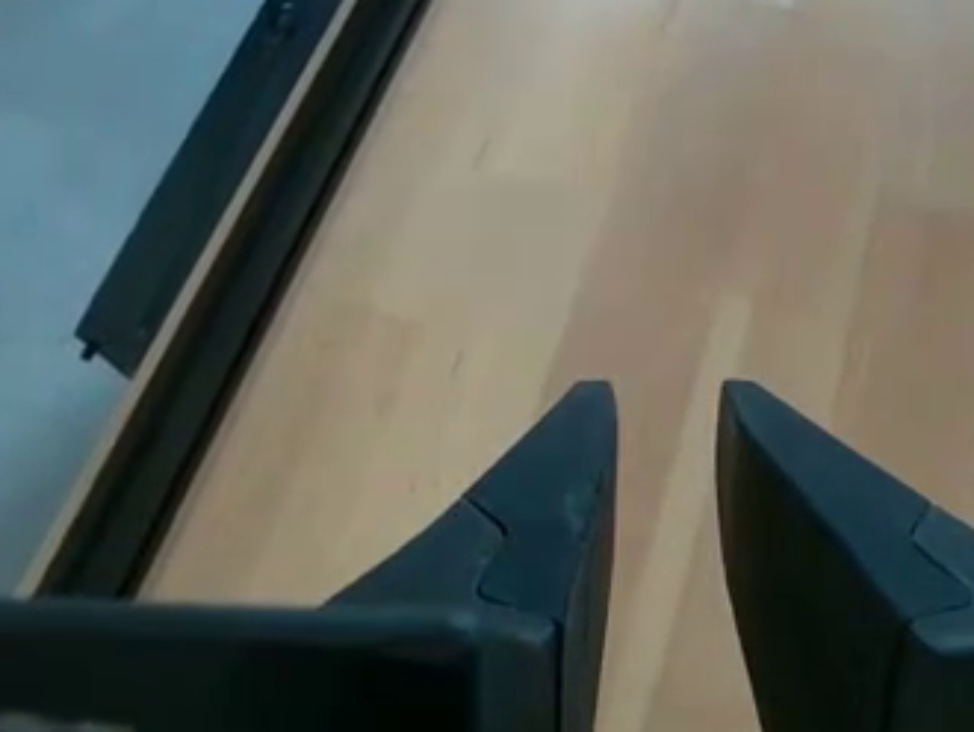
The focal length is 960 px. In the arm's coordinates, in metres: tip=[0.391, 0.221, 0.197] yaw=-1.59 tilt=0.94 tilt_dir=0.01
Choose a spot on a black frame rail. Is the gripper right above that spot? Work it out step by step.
Black frame rail: pixel (101, 559)
Spot straight below the gripper: (638, 705)
Offset right in the picture ≈ -0.161 m
Offset up in the picture ≈ 0.039 m
Picture right, in the arm's axes = (cos(yaw), sin(yaw)) = (cos(-1.59), sin(-1.59)) = (-0.019, -1.000)
Picture up, in the arm's axes = (-sin(yaw), cos(yaw)) = (1.000, -0.019)
Move = offset right × picture right + offset up × picture up = -0.161 × (-0.019, -1.000) + 0.039 × (1.000, -0.019) = (0.042, 0.160) m
Target = tip + move = (0.391, 0.221) + (0.042, 0.160) = (0.433, 0.381) m
Distance to move = √(0.042² + 0.160²) = 0.165 m
Lined up (within 0.02 m)? 0.165 ≥ 0.02, so no
